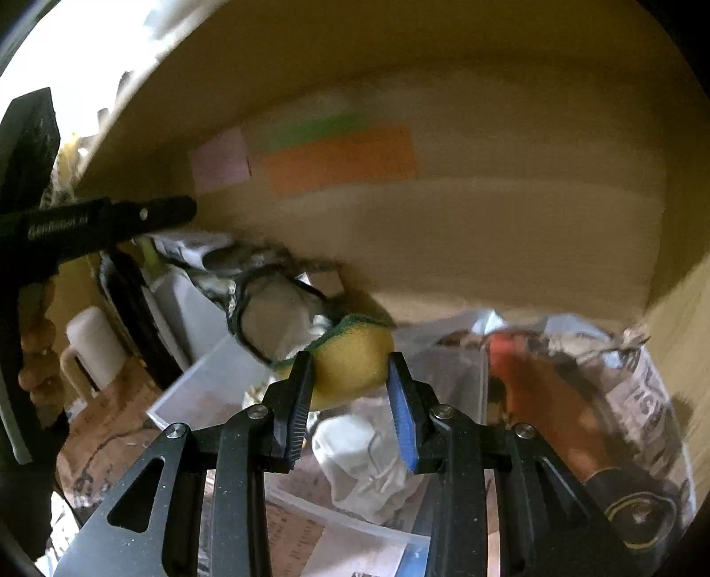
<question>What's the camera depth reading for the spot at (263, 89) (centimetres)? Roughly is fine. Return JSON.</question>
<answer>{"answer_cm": 21}</answer>
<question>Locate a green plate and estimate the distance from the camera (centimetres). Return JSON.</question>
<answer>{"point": null, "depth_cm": null}</answer>
